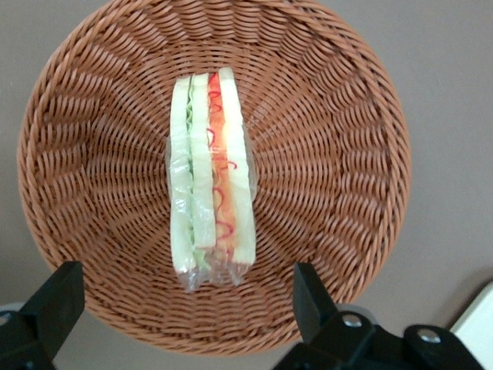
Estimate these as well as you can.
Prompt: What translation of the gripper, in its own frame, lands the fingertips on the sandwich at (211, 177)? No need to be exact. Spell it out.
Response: Right by one centimetre, up by three centimetres, forward by six centimetres

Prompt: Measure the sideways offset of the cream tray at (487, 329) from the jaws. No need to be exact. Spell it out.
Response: Right by twenty-seven centimetres

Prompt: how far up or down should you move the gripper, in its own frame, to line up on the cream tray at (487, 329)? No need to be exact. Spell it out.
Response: Down by fourteen centimetres

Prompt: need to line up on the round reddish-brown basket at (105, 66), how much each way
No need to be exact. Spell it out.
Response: Left by seven centimetres, up by ten centimetres

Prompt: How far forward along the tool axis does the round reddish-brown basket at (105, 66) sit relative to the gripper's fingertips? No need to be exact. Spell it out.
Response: Thirteen centimetres

